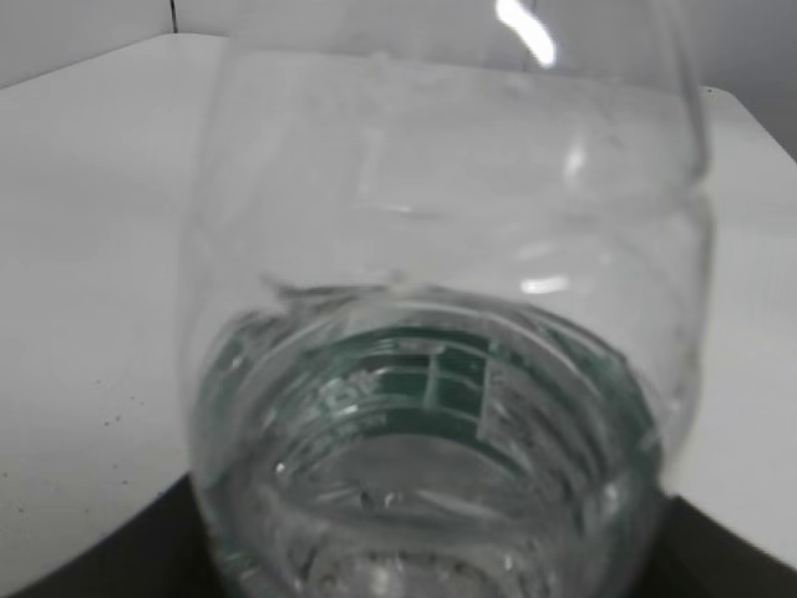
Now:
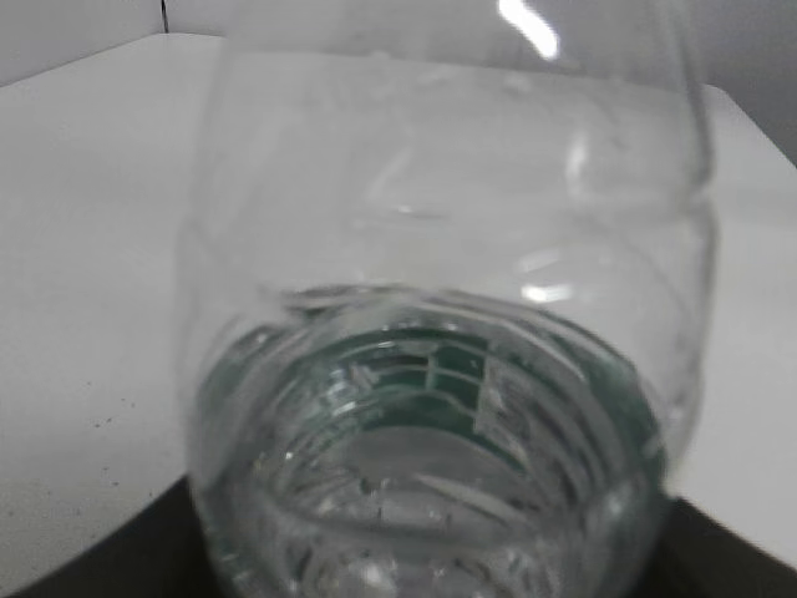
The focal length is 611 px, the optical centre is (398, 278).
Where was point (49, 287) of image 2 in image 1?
[58, 285]
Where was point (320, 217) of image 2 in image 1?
[328, 218]
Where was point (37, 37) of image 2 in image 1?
[48, 37]
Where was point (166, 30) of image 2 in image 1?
[175, 30]
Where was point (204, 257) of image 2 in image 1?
[213, 257]
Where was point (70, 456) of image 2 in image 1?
[79, 454]
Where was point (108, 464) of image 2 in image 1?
[117, 462]
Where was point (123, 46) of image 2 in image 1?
[133, 46]
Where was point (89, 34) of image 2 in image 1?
[99, 33]
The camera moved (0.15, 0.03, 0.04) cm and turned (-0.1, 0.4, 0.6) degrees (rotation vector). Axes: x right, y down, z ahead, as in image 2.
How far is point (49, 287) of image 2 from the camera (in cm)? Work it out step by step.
In image 1: (58, 285)
Lens distortion: small
Corrected for the turn = (58, 285) rotated by (0.1, -0.4, -0.6) degrees = (52, 288)
Parallax in x = 52 - 49 = 3 px, too small to triangulate
Depth by eye ~ 25.5 cm
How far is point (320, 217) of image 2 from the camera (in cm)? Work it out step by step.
In image 1: (328, 218)
Lens distortion: small
Corrected for the turn = (328, 218) rotated by (0.1, -0.4, -0.6) degrees = (323, 218)
Parallax in x = 323 - 320 = 3 px, too small to triangulate
Depth by eye ~ 32.2 cm
